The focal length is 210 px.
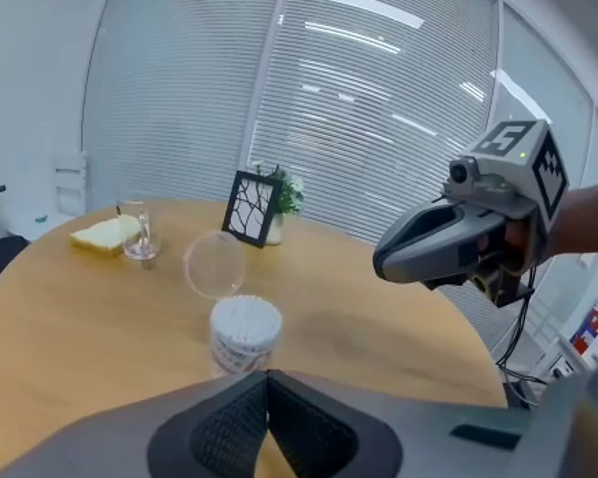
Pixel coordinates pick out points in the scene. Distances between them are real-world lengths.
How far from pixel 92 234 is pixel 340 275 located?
50.6 centimetres

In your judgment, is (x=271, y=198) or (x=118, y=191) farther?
(x=118, y=191)

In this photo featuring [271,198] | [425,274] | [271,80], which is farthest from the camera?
[271,80]

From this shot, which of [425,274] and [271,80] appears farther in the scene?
[271,80]

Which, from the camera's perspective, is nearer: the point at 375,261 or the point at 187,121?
the point at 375,261

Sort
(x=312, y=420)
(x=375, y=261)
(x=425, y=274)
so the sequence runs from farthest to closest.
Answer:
1. (x=375, y=261)
2. (x=425, y=274)
3. (x=312, y=420)

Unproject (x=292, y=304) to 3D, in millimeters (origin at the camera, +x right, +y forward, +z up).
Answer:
(-9, 306, -99)

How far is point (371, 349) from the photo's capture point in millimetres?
260

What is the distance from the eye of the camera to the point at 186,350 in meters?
0.167

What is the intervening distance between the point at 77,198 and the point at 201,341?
5.167ft

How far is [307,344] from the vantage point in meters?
0.235

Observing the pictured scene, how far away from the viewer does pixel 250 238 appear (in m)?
0.469

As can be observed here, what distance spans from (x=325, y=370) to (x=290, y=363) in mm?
40

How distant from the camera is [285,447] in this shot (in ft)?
0.251

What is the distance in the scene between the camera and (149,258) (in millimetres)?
285

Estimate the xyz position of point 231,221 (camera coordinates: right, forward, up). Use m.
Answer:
(-0.159, 0.477, 0.043)

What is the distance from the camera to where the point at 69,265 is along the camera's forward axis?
195 millimetres

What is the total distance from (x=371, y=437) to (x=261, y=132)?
3.369ft

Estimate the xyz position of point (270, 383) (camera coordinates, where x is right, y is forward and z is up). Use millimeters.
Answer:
(-13, 89, -73)

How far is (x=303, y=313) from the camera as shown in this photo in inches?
11.46

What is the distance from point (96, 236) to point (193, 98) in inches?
35.51

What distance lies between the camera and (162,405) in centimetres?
5.2

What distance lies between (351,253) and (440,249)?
0.509 metres
